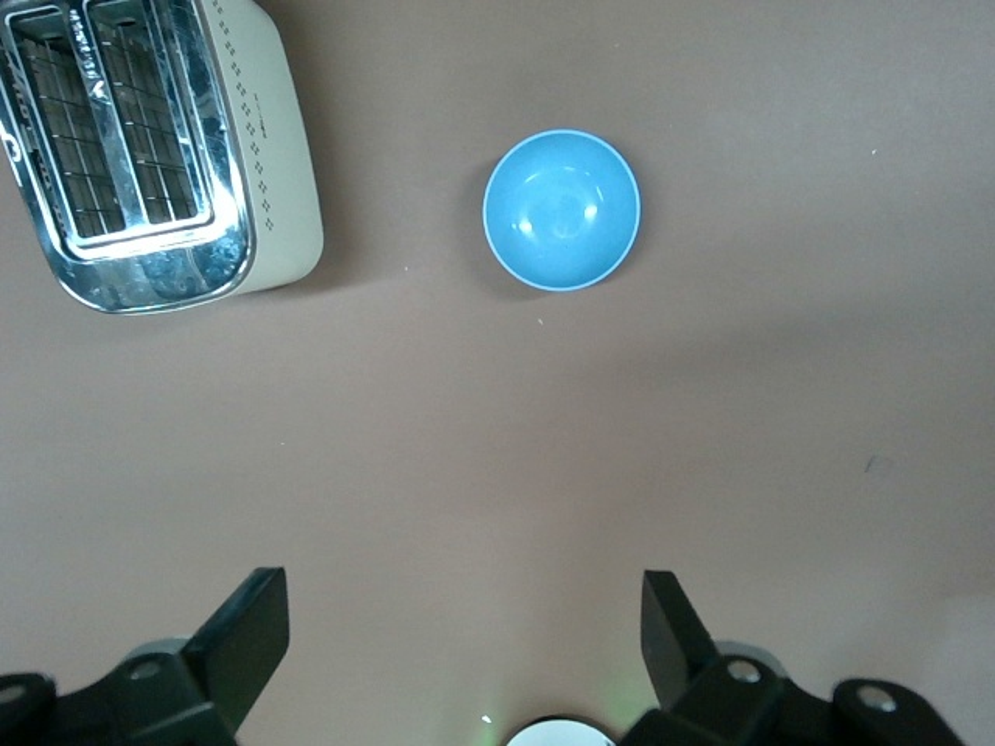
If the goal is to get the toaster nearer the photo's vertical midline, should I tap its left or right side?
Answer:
left
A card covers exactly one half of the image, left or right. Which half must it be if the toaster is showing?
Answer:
right
